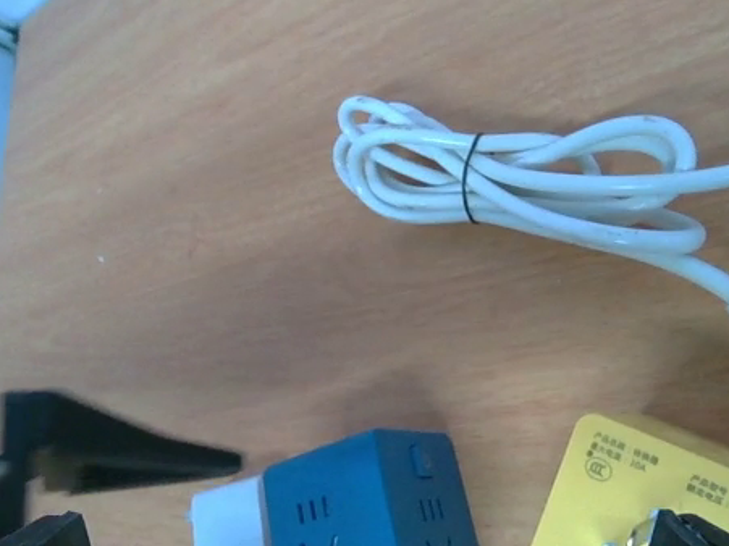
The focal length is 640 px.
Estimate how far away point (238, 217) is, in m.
0.393
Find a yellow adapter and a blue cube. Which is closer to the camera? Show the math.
Yellow adapter: at (629, 466), depth ≈ 17.5 cm
Blue cube: at (370, 522), depth ≈ 22.5 cm
Comparison: 17.5 < 22.5
Closer to the camera: yellow adapter
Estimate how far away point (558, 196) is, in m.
0.238
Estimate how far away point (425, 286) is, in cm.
30.0
